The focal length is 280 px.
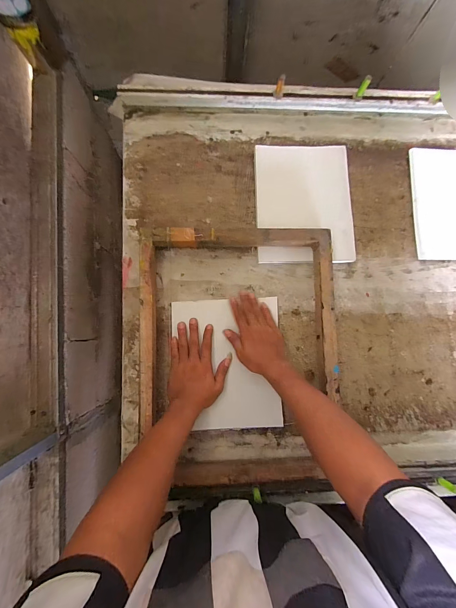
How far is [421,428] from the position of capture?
600 mm

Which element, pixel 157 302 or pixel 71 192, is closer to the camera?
pixel 157 302

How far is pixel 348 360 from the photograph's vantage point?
24.16 inches

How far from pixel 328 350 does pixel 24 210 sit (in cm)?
84.8

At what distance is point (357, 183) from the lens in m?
0.642

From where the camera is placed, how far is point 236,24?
2.620 ft

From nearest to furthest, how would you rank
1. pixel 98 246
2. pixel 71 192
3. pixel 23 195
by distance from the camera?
pixel 23 195
pixel 71 192
pixel 98 246

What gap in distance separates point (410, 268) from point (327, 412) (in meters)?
0.419

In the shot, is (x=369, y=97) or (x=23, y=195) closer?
(x=369, y=97)

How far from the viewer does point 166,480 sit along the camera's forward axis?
40.1cm

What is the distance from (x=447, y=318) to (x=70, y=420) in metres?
0.994

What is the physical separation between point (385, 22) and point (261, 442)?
1.188 m

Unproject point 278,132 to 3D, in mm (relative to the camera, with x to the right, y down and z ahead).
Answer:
(116, -398, 650)

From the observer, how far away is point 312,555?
0.293 meters

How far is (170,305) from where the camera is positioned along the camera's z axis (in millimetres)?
602

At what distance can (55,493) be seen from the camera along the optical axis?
0.716m

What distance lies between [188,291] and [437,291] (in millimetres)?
555

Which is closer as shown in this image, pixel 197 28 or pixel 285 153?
pixel 285 153

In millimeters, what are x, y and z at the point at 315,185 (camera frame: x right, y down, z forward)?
(197, -265, 629)

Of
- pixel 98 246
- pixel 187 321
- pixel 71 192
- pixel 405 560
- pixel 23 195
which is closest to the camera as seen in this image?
pixel 405 560

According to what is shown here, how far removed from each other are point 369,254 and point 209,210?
37.7 cm

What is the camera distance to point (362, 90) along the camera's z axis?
60.6 centimetres

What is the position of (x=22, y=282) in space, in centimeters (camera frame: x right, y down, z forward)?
(-53.9, -5.6, 73.3)
